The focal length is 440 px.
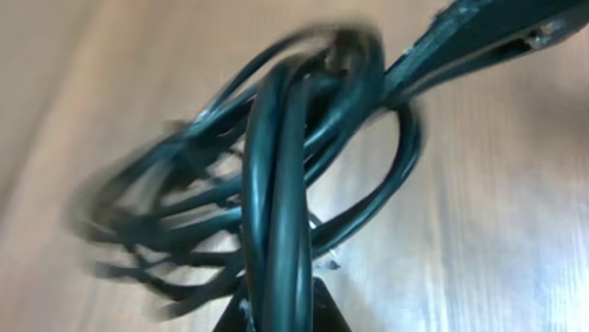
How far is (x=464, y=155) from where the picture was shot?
0.524 metres

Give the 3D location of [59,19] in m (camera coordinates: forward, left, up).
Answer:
(0.630, 0.345, 0.214)

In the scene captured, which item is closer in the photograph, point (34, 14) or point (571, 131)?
point (571, 131)

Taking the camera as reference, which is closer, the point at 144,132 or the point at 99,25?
the point at 144,132

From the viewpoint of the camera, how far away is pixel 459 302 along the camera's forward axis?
471 mm

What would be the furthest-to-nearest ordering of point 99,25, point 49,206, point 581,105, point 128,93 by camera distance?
point 99,25, point 128,93, point 49,206, point 581,105

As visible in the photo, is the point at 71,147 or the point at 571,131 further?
the point at 71,147

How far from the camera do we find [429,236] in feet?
1.635

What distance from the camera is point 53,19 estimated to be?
619mm

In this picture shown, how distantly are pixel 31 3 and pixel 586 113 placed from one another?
72.3 centimetres

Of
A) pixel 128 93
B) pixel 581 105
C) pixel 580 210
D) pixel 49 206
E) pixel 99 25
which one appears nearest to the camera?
pixel 580 210

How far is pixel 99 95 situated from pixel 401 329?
50.0 centimetres

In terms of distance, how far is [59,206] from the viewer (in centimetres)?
57.4

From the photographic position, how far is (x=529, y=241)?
482 mm

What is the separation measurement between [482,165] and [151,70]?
460mm

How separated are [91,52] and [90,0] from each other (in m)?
0.098

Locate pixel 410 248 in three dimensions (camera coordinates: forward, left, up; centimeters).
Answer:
(49.6, -12.8, -9.1)

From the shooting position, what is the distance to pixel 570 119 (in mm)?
522

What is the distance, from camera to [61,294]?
0.533 m

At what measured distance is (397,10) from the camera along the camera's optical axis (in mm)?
605

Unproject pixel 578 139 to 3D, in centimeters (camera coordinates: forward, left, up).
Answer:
(51.3, -33.2, 3.1)

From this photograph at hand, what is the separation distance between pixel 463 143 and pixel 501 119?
57mm

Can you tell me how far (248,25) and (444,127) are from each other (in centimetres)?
31.0
